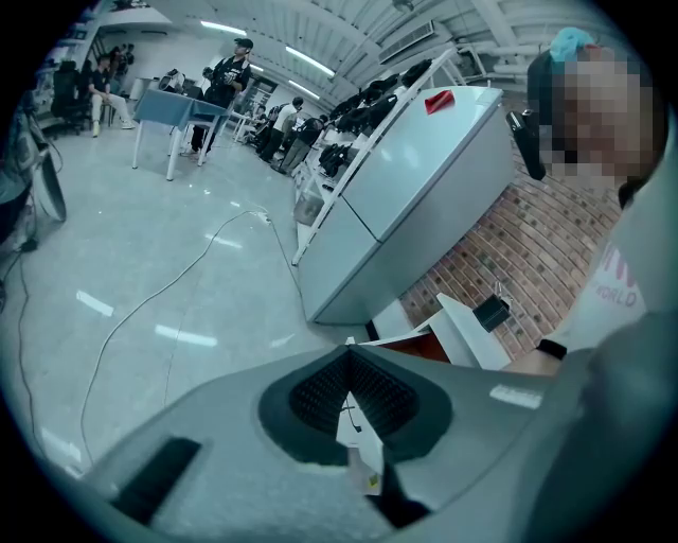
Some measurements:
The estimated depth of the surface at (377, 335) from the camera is 46.8 inches.
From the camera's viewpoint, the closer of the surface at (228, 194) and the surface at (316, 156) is the surface at (228, 194).
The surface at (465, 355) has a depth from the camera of 12.2 inches.
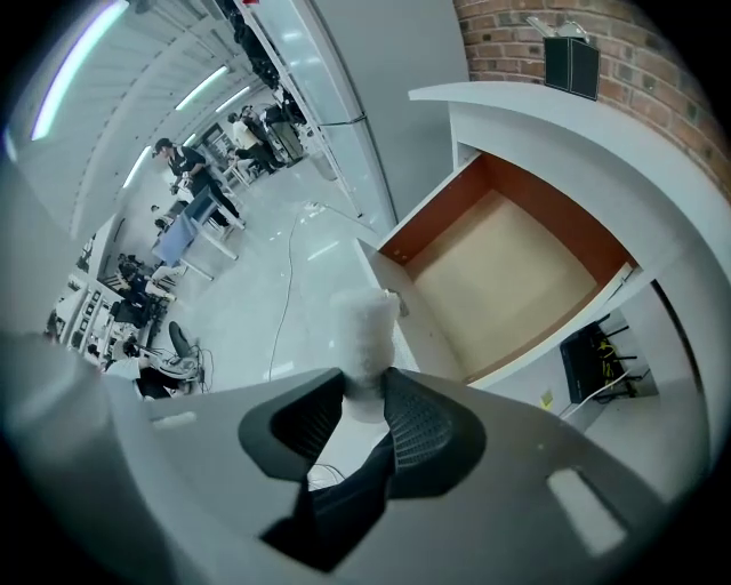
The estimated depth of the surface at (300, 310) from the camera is 40.7 inches.
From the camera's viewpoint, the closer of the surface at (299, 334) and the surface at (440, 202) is the surface at (440, 202).
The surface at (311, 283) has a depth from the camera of 43.8 inches.
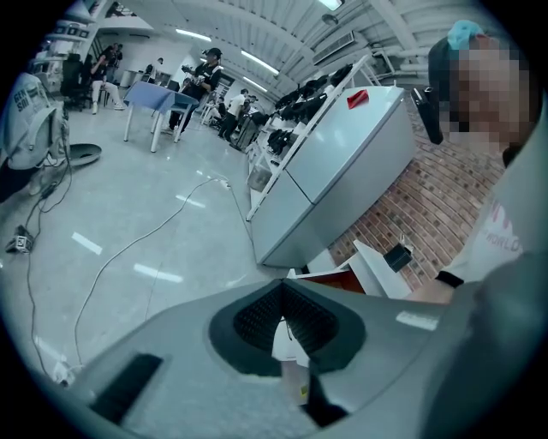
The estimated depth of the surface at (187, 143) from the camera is 75.9 inches.
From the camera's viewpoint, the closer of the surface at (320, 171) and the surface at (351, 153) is the surface at (351, 153).
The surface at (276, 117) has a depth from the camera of 79.8 inches.
